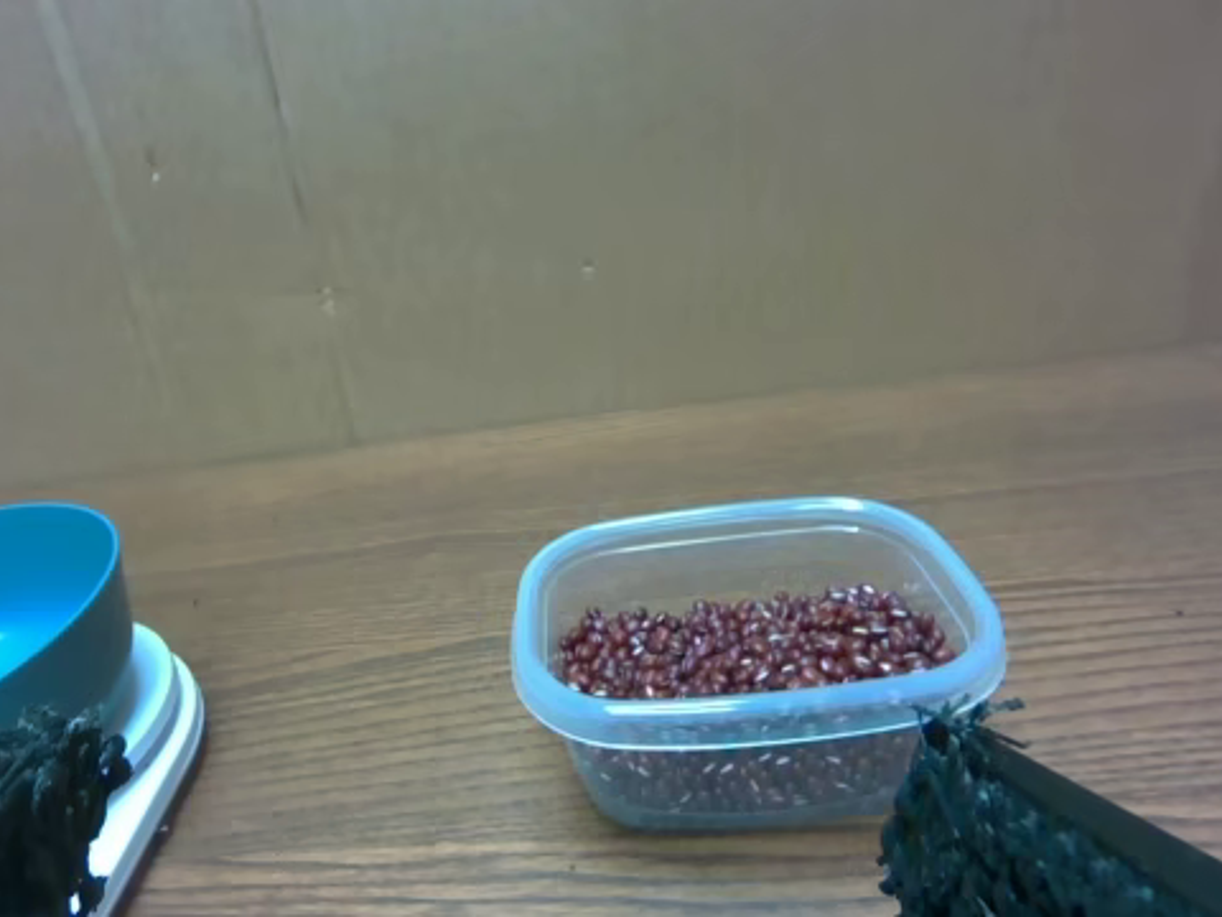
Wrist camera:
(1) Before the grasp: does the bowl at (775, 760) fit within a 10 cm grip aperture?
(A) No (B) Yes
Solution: (A) No
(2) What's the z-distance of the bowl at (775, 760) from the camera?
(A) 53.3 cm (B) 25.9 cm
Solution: (B) 25.9 cm
